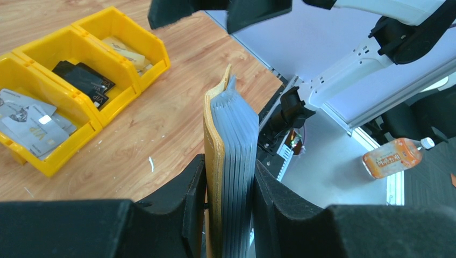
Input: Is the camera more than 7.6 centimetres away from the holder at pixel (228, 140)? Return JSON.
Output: {"answer": true}
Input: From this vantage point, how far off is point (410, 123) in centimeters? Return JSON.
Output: {"answer_cm": 216.2}
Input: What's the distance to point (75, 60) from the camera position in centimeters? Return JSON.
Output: {"answer_cm": 50.2}
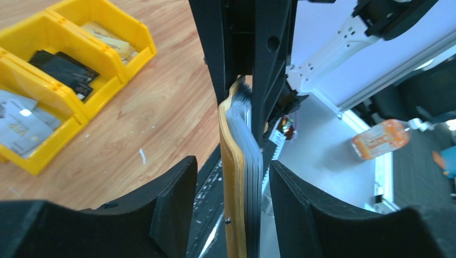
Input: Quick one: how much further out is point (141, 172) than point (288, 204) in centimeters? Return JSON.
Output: {"answer_cm": 36.0}
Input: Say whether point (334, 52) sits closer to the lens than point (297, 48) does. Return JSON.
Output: {"answer": true}
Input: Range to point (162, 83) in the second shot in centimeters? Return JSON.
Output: {"answer_cm": 56.8}
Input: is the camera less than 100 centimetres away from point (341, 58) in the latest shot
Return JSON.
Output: {"answer": true}
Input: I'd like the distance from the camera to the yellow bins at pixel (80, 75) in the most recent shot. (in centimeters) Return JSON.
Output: {"answer_cm": 45.8}
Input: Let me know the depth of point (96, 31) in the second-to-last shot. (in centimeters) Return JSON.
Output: {"answer_cm": 52.2}
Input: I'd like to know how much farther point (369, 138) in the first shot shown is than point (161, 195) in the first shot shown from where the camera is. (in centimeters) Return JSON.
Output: {"answer_cm": 84.3}
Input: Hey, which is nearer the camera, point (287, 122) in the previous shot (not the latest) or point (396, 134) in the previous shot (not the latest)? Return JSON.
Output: {"answer": "point (287, 122) in the previous shot (not the latest)"}
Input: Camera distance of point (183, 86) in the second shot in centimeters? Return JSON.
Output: {"answer_cm": 59.6}
